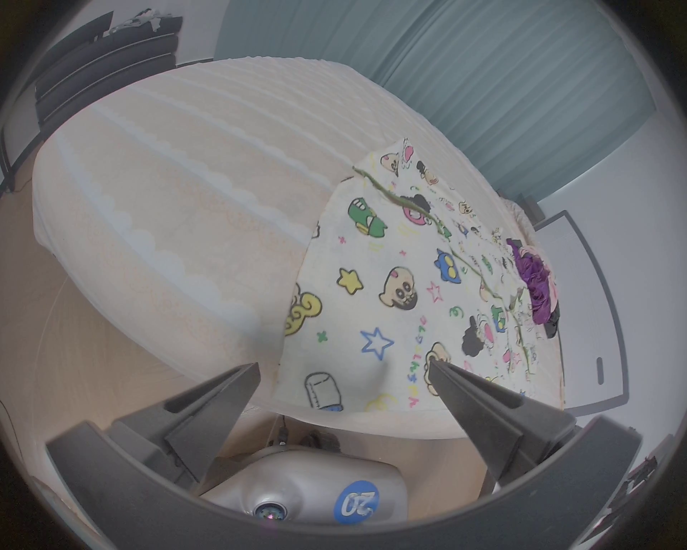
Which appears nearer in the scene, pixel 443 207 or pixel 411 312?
pixel 411 312

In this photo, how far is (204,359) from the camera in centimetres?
9.4

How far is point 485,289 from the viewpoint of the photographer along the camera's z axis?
0.904ft

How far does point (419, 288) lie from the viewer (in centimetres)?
17.4

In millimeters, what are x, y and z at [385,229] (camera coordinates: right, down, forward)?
(44, -47, 187)

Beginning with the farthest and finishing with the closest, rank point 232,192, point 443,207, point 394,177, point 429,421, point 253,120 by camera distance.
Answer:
point 443,207, point 394,177, point 253,120, point 429,421, point 232,192

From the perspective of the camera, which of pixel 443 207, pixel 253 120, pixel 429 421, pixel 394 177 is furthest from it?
pixel 443 207

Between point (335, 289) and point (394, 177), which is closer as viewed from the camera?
point (335, 289)

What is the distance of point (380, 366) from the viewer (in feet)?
0.433

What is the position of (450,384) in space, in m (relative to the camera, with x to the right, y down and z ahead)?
(0.049, 0.050, 0.069)

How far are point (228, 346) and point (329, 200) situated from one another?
0.151m

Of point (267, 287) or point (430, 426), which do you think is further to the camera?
point (430, 426)

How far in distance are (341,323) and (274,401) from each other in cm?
7.0

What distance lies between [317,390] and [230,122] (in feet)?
0.950

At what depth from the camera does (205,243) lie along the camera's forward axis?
106mm

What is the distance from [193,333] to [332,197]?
165 mm

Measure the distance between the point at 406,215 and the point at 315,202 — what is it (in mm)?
117

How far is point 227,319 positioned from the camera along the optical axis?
0.101 meters

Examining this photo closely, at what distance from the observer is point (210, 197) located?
0.392 feet

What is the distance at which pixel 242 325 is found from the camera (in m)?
0.103

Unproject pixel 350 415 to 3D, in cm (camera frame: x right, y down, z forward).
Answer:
(0.6, 10.8, 12.1)

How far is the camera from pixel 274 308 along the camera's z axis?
0.114 metres

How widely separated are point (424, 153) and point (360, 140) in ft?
0.920
